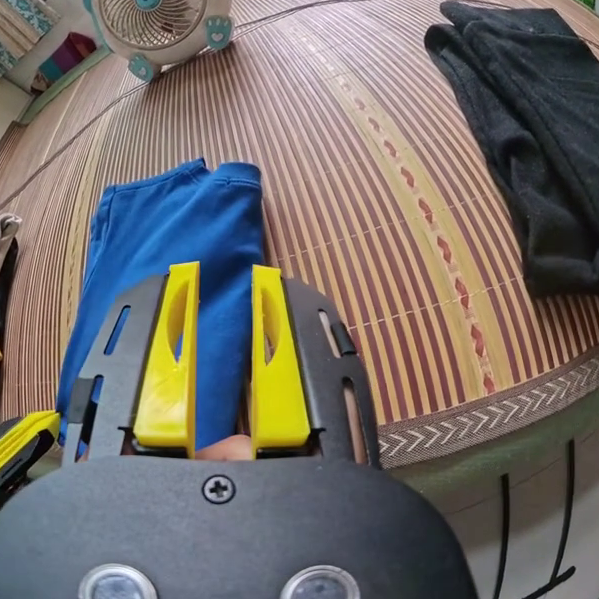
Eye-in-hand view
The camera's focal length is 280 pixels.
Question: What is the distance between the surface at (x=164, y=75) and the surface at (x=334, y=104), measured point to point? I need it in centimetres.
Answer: I get 40.3 centimetres.

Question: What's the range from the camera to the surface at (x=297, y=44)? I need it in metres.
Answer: 0.320 metres from the camera.

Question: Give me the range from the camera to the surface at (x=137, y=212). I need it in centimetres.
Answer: Estimated at 26.1 centimetres.

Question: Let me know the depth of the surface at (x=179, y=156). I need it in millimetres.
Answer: The depth is 303 millimetres.

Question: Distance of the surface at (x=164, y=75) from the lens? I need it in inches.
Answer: Somewhere near 15.8 inches.

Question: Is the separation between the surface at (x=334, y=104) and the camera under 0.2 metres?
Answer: No.

